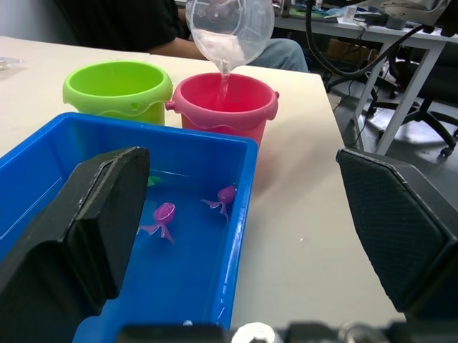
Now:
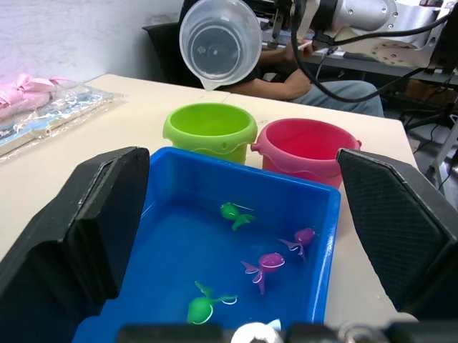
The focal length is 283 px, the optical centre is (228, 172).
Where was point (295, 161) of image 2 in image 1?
[211, 116]
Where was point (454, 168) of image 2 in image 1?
[369, 120]
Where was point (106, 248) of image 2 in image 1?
on the gripper
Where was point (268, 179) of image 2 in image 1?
[184, 137]
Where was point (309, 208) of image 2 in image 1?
[229, 162]
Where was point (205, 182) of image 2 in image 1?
[117, 148]
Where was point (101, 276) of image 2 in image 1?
on the gripper
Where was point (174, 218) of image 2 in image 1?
hidden
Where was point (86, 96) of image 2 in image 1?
out of view
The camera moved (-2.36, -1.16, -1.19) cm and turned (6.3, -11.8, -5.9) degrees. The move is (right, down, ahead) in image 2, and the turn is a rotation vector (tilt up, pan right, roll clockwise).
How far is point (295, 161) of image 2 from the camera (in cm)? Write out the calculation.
Same point in image 1: (211, 116)
Lens distortion: small
Corrected for the turn = (211, 116) rotated by (-6.3, 11.8, 5.9) degrees = (274, 149)
Shift in x = 274 - 295 = -21 px
Pixels from centre = 274 - 228 = 46 px
Depth = (focal length × move right - pixels from centre × move ahead) / shift = (283 × (-2.36) - 46 × (-1.19)) / (-21) = (-667.88 - (-54.74)) / (-21) = -613.14 / (-21) = 29.2 cm
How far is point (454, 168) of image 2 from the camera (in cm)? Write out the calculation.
Same point in image 1: (369, 120)
Lens distortion: small
Corrected for the turn = (369, 120) rotated by (-6.3, 11.8, 5.9) degrees = (453, 167)
Shift in x = 453 - 454 = -1 px, too small to triangulate
Depth by eye ≈ 155.5 cm
